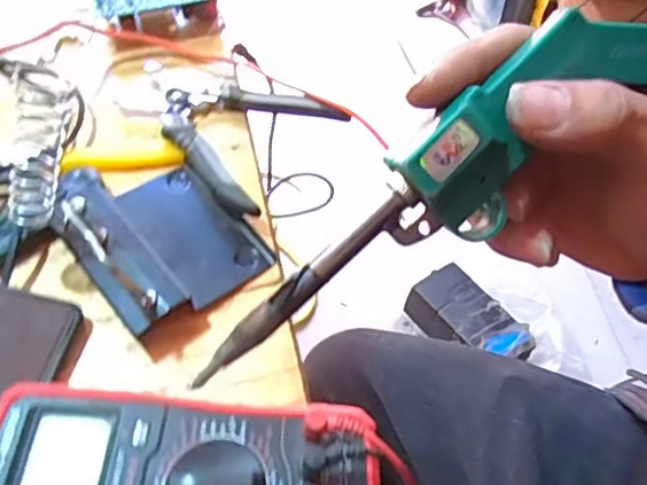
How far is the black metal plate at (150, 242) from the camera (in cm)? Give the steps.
Opposite edges: (88, 168), (195, 310)
Real size ≈ 11.5 cm
Size in the image = √((195 - 88)² + (310 - 168)²) = 178 px
Focal length ≈ 640 px
Depth = focal length × real size / size in the image = 640 × 11.5 / 178 = 41.3 cm
